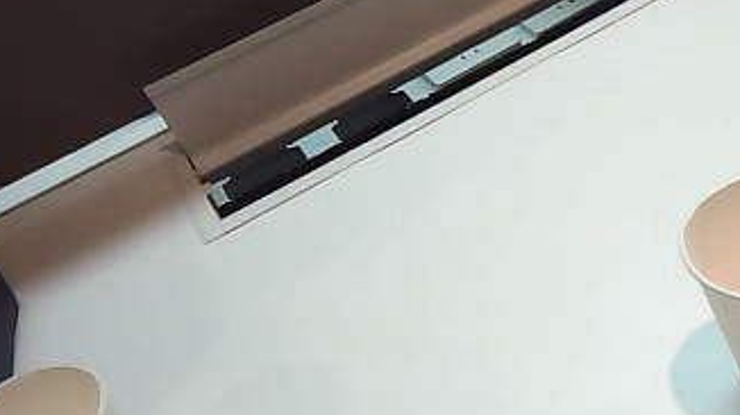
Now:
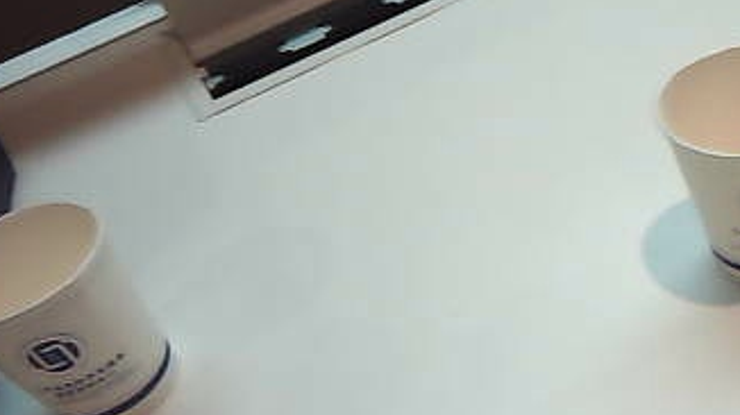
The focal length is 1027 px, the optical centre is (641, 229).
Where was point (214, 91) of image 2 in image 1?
[221, 209]
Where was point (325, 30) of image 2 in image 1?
[339, 132]
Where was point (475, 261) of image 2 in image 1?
[495, 396]
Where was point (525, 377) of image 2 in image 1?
out of view
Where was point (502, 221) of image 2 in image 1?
[522, 348]
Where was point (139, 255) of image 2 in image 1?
[148, 395]
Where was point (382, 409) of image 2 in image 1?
out of view
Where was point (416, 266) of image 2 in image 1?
[434, 402]
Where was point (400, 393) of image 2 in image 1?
out of view
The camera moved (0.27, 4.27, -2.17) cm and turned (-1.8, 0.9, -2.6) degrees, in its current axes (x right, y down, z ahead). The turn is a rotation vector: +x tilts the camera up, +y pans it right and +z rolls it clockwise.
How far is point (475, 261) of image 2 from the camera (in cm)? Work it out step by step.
In image 1: (495, 396)
Lens distortion: small
Without the rotation = (495, 396) rotated by (1.8, -0.9, 2.6) degrees = (473, 356)
Shift in y = 356 - 261 = 95 px
Pixels from centre = 356 - 229 = 127 px
Depth = (focal length * move down - pixels from centre * move ahead) / shift = (1027 * 4.27 - 127 * (-2.17)) / 95 = (4385.29 - (-275.59)) / 95 = 4660.88 / 95 = 49.1 cm
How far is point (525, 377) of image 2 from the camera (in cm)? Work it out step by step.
In image 1: out of view, so can't triangulate
Estimated depth: about 43.6 cm
